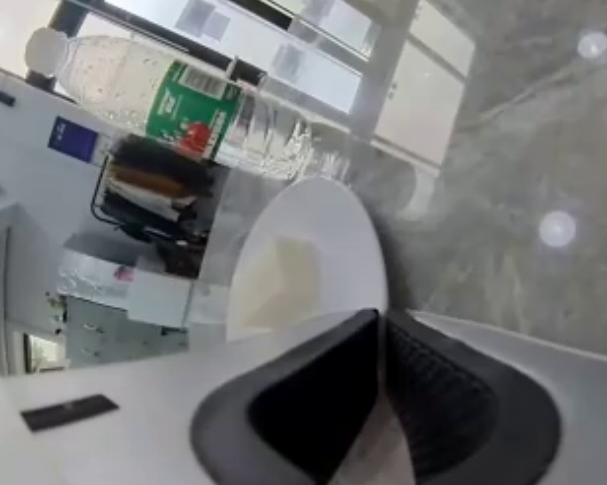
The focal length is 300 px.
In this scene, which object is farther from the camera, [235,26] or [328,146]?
[235,26]

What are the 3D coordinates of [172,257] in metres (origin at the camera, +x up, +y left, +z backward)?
(-0.171, 1.272, -2.981)

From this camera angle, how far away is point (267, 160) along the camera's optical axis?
23.7 cm

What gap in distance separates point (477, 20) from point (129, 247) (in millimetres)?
3446

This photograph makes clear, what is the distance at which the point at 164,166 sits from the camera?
264.3 cm

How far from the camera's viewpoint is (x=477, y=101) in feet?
0.306

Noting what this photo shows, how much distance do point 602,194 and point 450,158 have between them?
0.060 metres

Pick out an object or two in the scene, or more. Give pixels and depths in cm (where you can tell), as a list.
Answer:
- food [272, 280]
- plate [322, 231]
- bottle [174, 105]: 19.5 cm

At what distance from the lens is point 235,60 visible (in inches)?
109.94

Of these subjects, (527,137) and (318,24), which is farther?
(318,24)

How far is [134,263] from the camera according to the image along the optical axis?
2947 mm

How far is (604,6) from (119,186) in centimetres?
298.2

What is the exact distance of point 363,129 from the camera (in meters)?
0.168

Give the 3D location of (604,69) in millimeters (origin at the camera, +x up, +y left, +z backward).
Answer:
(47, -86, -48)

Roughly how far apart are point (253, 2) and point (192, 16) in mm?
721

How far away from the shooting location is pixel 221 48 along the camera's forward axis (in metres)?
2.958

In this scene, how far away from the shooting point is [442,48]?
11.4cm

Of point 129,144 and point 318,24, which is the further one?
point 129,144
